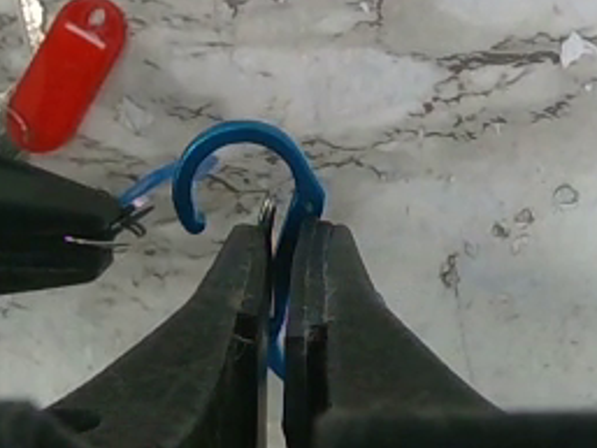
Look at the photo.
Say which is more distant from the camera: pixel <386, 377> or pixel <391, 235>. -> pixel <391, 235>
From this vantage point, how far off is pixel <205, 42> in centimeters? Leave out the unit. -> 25.4
how far pixel <205, 42> from pixel <245, 63>
I need it in centimeters. Leave out the unit. -> 1.3
Find the distance between pixel <256, 186> and pixel <386, 377>. I need it in centimeters. Leave out the unit. -> 17.2
